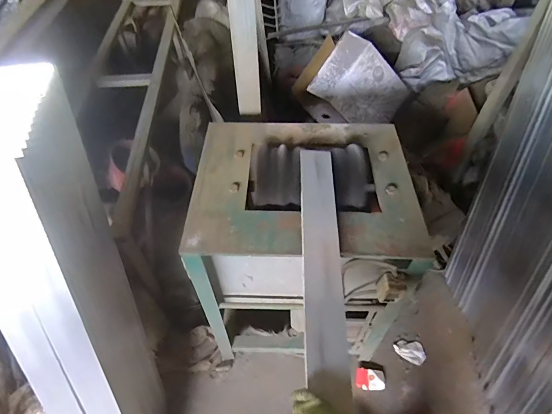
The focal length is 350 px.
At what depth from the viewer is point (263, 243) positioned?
0.821 metres

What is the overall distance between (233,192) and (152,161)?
79.0 centimetres

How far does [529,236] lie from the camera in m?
1.163

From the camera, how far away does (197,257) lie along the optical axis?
80.6 centimetres

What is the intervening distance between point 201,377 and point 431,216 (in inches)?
42.63

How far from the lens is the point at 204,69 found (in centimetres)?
213.4

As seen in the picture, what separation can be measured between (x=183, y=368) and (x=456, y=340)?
107.4 centimetres

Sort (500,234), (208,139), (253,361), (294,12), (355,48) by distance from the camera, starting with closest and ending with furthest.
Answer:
(208,139) < (500,234) < (253,361) < (355,48) < (294,12)

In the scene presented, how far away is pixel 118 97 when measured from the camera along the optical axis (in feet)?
4.603

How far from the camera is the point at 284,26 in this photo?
2.282 metres

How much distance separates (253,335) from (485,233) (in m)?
0.983

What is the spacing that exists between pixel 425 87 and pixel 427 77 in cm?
5.3

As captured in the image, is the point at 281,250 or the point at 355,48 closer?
the point at 281,250

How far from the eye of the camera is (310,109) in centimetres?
179.1

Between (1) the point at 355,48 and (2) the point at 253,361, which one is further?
(1) the point at 355,48

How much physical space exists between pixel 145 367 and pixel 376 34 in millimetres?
2205

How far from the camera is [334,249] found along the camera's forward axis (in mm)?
749

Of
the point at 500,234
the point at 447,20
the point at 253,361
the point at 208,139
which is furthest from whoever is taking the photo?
the point at 447,20

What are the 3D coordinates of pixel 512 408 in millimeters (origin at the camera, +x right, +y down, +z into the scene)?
(812, 691, 1189)

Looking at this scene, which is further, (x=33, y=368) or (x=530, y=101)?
(x=530, y=101)

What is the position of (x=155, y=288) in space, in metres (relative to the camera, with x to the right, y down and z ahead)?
(-0.430, 0.288, 1.229)

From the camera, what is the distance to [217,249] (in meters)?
0.800

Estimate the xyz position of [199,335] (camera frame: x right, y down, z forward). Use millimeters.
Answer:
(-292, 490, 1316)
